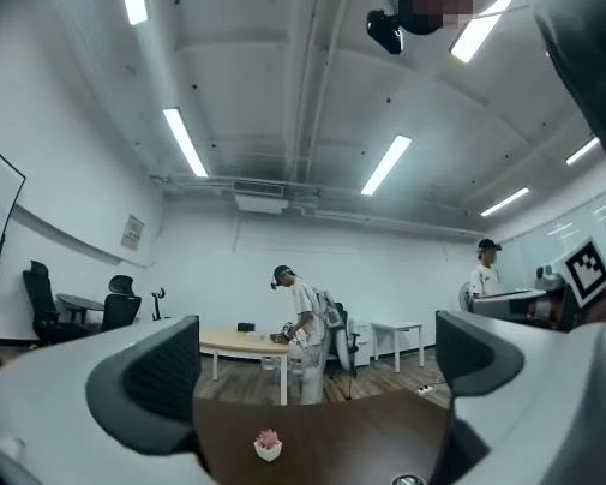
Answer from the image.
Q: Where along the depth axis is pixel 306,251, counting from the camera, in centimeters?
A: Roughly 370.3cm.
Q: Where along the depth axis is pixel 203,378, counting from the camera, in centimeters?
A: Roughly 207.0cm.
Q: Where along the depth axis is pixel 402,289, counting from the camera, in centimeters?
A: Roughly 358.6cm.
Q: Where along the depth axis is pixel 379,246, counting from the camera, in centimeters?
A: Roughly 384.8cm.
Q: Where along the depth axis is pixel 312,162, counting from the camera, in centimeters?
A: Roughly 326.2cm.
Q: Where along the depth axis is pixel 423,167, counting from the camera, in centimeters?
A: Roughly 303.1cm.
